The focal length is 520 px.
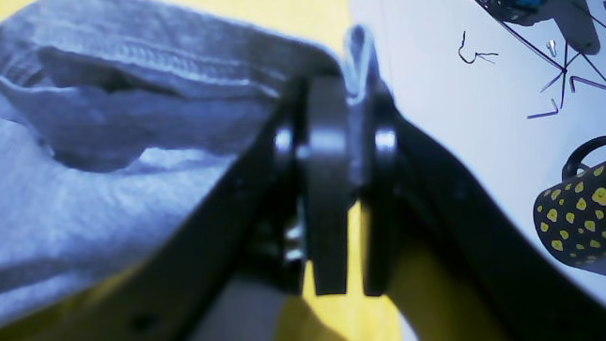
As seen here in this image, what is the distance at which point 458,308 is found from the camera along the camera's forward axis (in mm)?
69

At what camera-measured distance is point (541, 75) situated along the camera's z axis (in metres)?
0.589

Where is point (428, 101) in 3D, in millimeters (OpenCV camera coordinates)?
(128, -69, 509)

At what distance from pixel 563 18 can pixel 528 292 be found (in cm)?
70.6

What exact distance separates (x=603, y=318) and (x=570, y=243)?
0.444 metres

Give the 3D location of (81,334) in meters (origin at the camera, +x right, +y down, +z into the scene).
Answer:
(-0.024, 0.018, 0.059)

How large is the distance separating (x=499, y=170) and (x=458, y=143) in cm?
5.0

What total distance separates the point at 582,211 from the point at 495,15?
285 millimetres

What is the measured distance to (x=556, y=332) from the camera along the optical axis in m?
0.055

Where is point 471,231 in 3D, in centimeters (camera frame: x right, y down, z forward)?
(2.4, 0.9, 7.1)

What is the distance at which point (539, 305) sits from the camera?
2.33 inches

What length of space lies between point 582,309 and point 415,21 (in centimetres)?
52.8

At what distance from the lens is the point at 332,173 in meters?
0.093

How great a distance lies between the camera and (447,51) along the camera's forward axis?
1.794ft

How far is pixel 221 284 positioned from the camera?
6.7 centimetres

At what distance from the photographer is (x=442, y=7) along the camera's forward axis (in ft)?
1.872

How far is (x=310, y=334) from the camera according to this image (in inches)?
14.88

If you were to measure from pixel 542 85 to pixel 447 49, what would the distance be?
0.133 meters
